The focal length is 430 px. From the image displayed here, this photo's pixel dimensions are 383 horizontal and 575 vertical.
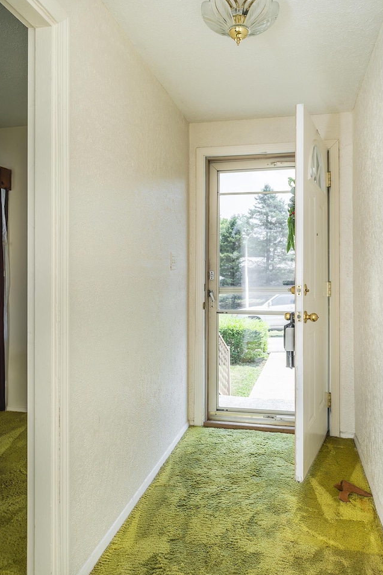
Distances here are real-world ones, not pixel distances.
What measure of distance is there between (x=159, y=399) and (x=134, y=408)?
1.41 ft

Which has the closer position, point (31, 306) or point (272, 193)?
point (31, 306)

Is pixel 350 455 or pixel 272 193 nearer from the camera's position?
pixel 350 455

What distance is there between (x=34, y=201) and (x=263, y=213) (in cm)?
219

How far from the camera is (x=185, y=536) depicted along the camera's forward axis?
186 cm

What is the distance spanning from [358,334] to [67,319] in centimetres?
198

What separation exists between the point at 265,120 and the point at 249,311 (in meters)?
1.42

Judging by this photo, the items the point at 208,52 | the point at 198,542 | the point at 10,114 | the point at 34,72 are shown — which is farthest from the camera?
the point at 10,114

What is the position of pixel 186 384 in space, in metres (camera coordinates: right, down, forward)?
(-0.04, 0.73, 3.22)

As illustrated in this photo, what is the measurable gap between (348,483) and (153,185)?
192 centimetres

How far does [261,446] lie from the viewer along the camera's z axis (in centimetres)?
287

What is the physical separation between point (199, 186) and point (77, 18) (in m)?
1.79

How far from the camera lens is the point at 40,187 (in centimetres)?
141

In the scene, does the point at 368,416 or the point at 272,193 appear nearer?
the point at 368,416

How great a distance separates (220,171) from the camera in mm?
3381

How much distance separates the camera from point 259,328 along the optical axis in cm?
332

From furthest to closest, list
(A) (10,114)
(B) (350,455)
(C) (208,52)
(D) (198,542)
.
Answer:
(A) (10,114) → (B) (350,455) → (C) (208,52) → (D) (198,542)

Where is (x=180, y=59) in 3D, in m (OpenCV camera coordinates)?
(-0.06, -1.18, 2.24)

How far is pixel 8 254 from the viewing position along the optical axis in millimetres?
3600

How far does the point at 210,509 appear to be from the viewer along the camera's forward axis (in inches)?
82.2

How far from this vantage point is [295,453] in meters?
2.31

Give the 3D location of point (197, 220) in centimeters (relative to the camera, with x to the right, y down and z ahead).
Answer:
(4, -51, 327)

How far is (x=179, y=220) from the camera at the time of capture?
297 cm
